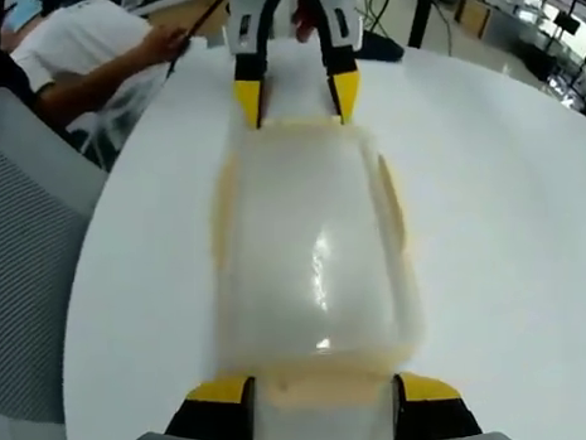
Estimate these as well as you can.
**Question:** How far away does the spot at pixel column 211, row 261 sit from the point where this was shot in m? Roughly is fine.
**Answer:** I'd estimate 0.16 m.

**Question:** i need the depth for the spot at pixel column 255, row 235
Give it in m. Roughly is fine.
**Answer:** Its depth is about 0.17 m.

**Question:** Relative to the camera, is the spot at pixel column 182, row 92 farther off than the spot at pixel column 523, row 346?
**Answer:** Yes.

**Question:** Is the spot at pixel column 436, row 138 out past 0.1 m from the camera?
**Answer:** Yes.

**Question:** distance from the spot at pixel column 332, row 301 to the spot at pixel column 211, row 261 in m? Roughly is fine.
**Answer:** The distance is about 0.08 m.

